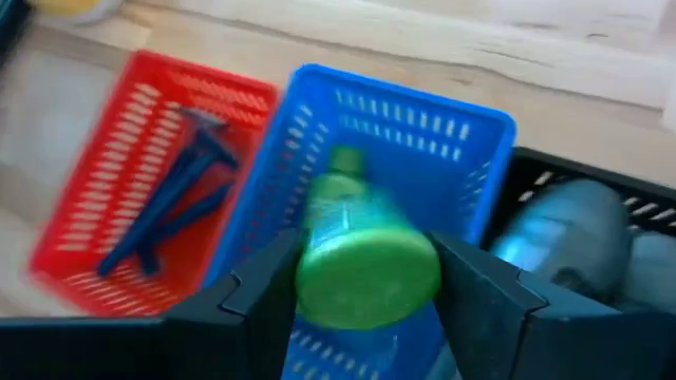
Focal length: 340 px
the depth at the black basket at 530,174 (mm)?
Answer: 155mm
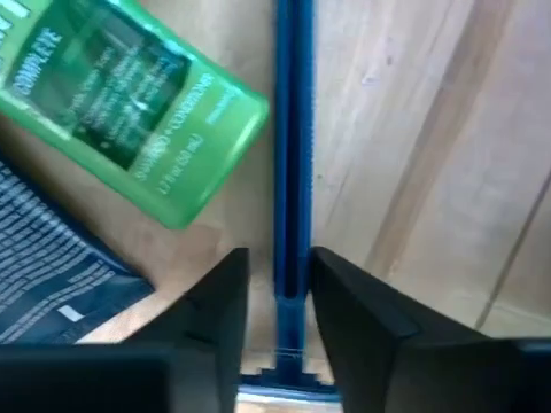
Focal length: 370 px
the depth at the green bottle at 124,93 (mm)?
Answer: 67mm
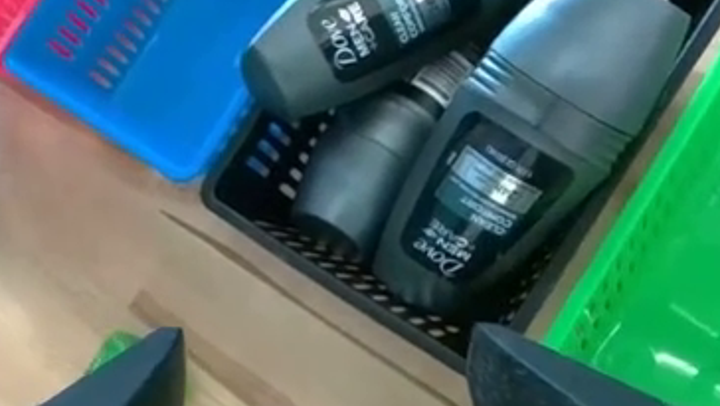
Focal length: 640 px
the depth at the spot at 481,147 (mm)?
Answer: 180mm
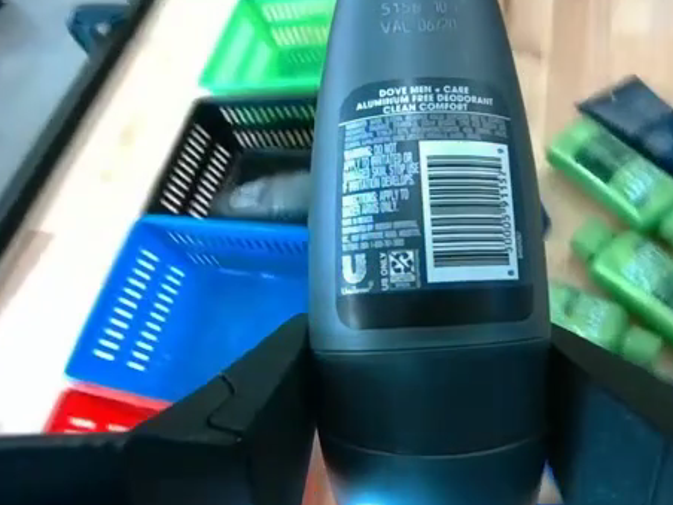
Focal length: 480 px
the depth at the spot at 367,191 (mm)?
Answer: 82mm
